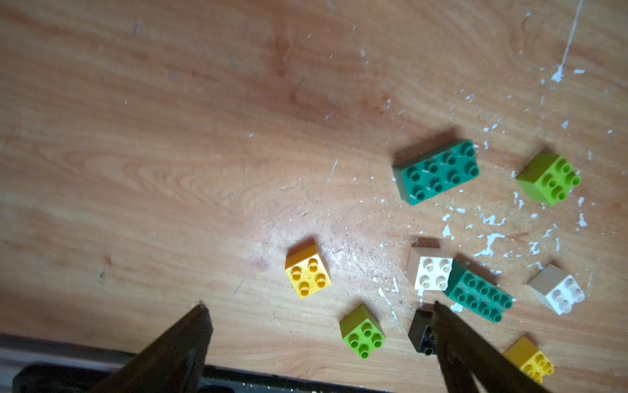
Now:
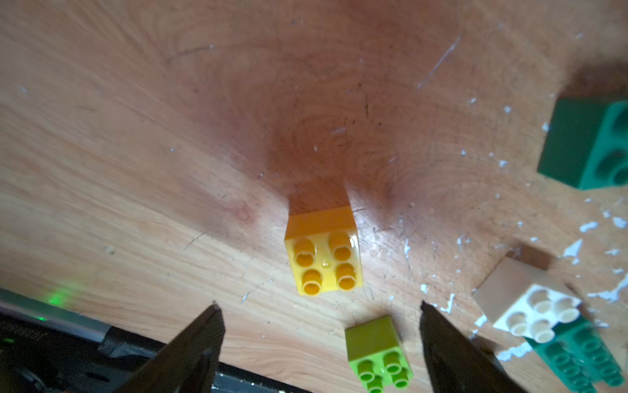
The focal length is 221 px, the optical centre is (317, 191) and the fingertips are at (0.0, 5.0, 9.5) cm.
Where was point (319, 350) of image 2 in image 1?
[328, 344]
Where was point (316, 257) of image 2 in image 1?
[302, 274]
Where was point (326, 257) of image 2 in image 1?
[307, 273]
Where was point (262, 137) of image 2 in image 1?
[264, 222]
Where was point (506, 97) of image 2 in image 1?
[369, 173]
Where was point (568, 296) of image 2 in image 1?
[444, 258]
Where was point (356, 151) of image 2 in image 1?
[310, 216]
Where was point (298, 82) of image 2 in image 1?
[275, 195]
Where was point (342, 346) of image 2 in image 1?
[340, 335]
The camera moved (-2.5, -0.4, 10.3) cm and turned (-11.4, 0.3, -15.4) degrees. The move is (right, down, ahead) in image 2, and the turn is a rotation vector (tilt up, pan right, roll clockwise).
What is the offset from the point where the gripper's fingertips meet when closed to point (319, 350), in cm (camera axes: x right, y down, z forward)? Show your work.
Same point in image 1: (328, 344)
Lens distortion: small
Corrected for the turn = (328, 344) rotated by (11.4, -0.3, 15.4) degrees = (295, 284)
Disparity in y = 284 - 350 = -66 px
Pixels from centre = 284 - 191 = 93 px
Depth = (focal length × move down - pixels from centre × move ahead) / disparity = (221 × (-0.4) - 93 × 10.3) / (-66) = (-88.4 - 957.9) / (-66) = -1046.3 / (-66) = 15.9 cm
Right of the camera ≈ 0.1 cm
Down from the camera ≈ 10.7 cm
From the fingertips = (right, down, depth) - fingertips = (0.1, 10.7, 15.9) - (0.0, 5.0, 9.5) = (0.1, 5.7, 6.4) cm
Would the fingertips close on that exact spot? no
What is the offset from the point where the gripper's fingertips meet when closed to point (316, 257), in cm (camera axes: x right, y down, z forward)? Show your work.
Same point in image 1: (302, 274)
Lens distortion: small, but non-square pixels can throw off triangulation
Estimated depth ≈ 9.8 cm
Right of the camera = (x - centre x) × depth / focal length = (316 - 317) × 9.8 / 221 = 0.0 cm
Down from the camera = (y - centre y) × depth / focal length = (257 - 191) × 9.8 / 221 = 2.9 cm
From the fingertips = (right, down, depth) - fingertips = (0.0, 2.9, 9.8) - (0.0, 5.0, 9.5) = (0.0, -2.1, 0.3) cm
Would the fingertips close on that exact spot? no
